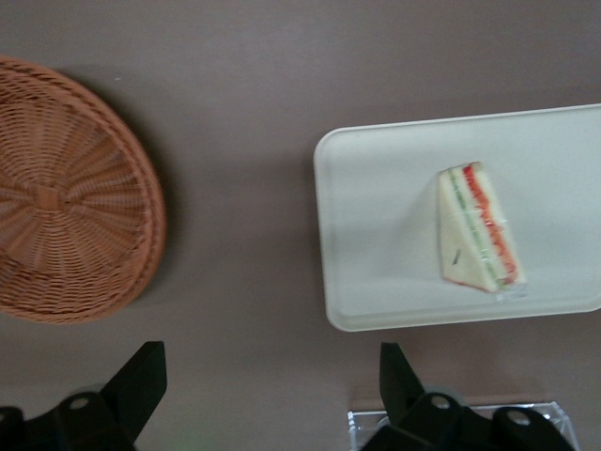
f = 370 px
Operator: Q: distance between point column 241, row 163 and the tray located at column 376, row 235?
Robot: 7.2 inches
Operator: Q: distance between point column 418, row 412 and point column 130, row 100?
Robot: 16.5 inches
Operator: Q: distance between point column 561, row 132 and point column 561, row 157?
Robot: 1.1 inches
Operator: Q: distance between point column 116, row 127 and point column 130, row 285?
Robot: 6.9 inches
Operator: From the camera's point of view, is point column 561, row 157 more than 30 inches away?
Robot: No
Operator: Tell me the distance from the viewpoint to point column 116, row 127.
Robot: 13.7 inches
